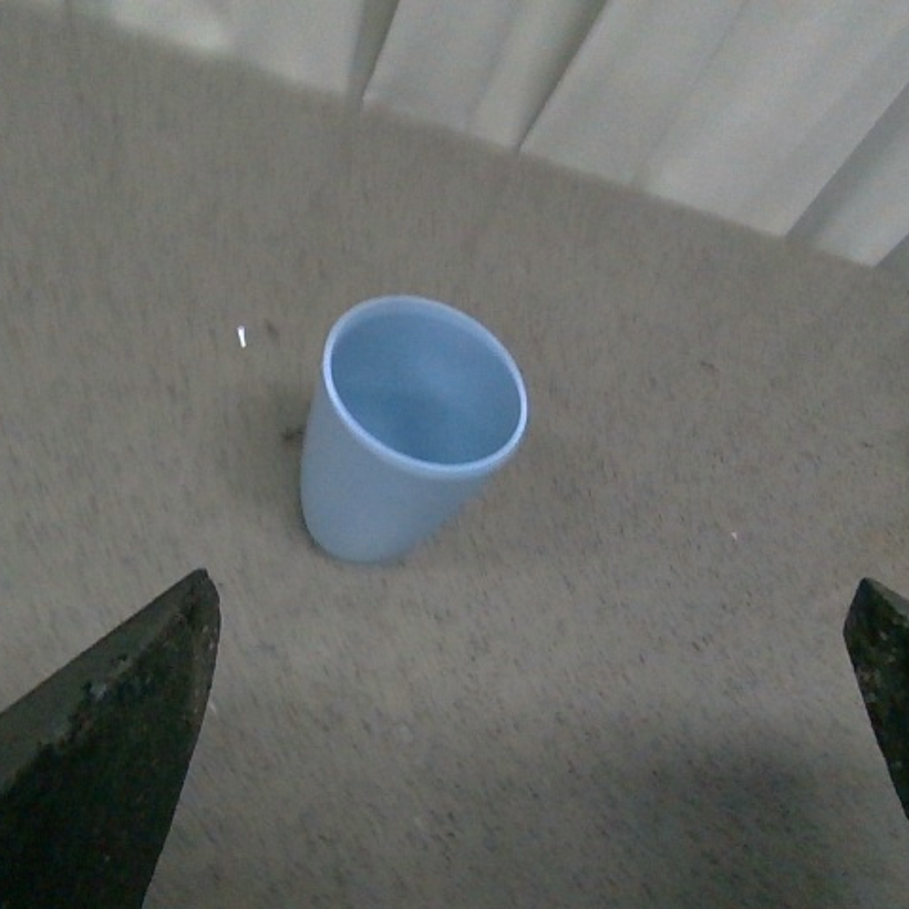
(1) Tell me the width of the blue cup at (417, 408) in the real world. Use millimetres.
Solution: 72 millimetres
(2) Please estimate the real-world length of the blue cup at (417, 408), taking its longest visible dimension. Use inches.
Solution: 4.2 inches
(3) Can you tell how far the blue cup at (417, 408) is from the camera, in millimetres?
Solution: 335 millimetres
